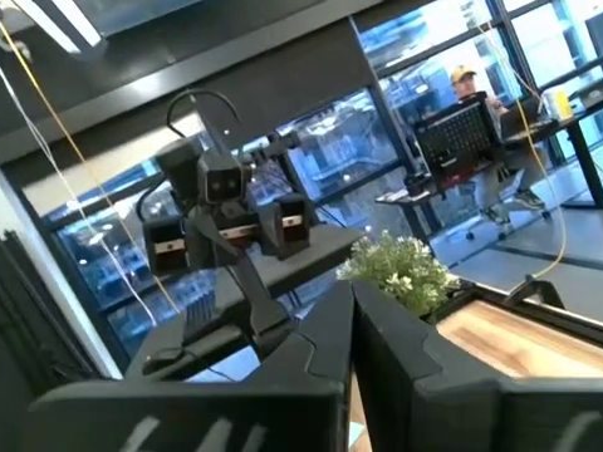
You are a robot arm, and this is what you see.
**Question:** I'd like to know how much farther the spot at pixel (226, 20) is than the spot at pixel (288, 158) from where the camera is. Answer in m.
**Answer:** Something like 1.9 m.

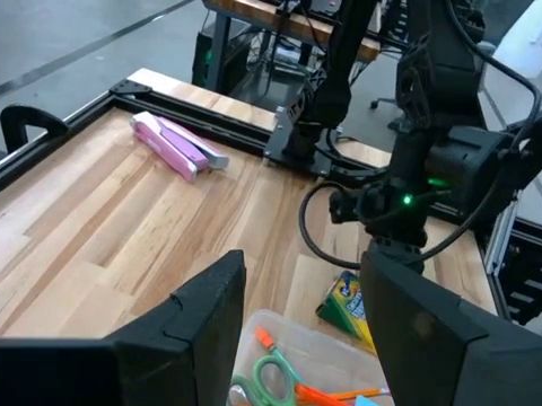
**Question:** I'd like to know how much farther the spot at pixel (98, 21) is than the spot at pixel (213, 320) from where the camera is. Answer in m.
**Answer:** Something like 3.1 m.

